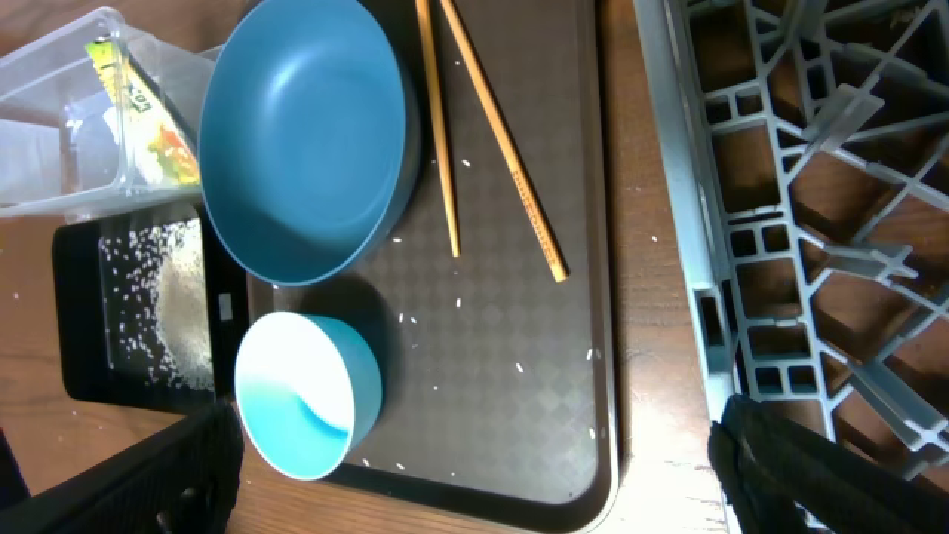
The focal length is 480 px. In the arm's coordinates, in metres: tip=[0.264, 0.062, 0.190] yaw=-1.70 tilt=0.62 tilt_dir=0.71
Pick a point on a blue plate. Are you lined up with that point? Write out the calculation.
Blue plate: pixel (307, 138)
Where the gripper would land if it went straight down: (638, 319)
Error right in the image ≈ -0.247 m
Error up in the image ≈ 0.125 m
Image right, in the arm's axes = (cos(yaw), sin(yaw)) = (cos(-1.70), sin(-1.70)) = (-0.129, -0.992)
Image up, in the arm's axes = (-sin(yaw), cos(yaw)) = (0.992, -0.129)
Move = error right * image right + error up * image up = -0.247 * (-0.129, -0.992) + 0.125 * (0.992, -0.129) = (0.156, 0.229) m
Target = tip + move = (0.264, 0.062) + (0.156, 0.229) = (0.420, 0.291) m
Length of the move = sqrt(0.156^2 + 0.229^2) = 0.277 m
Lined up (within 0.02 m)? 0.277 >= 0.02, so no
